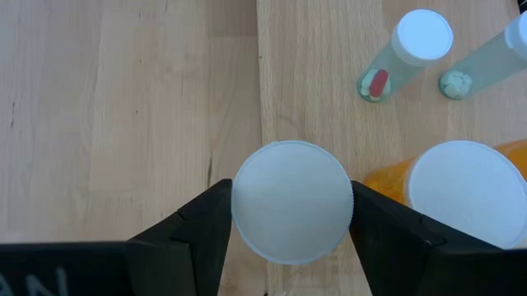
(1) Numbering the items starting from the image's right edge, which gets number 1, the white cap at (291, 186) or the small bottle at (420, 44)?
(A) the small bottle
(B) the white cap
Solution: (A)
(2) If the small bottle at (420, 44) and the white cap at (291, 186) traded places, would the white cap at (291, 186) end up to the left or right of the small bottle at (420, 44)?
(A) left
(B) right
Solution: (B)
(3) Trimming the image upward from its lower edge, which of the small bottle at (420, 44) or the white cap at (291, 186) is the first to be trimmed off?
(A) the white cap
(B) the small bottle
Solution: (A)
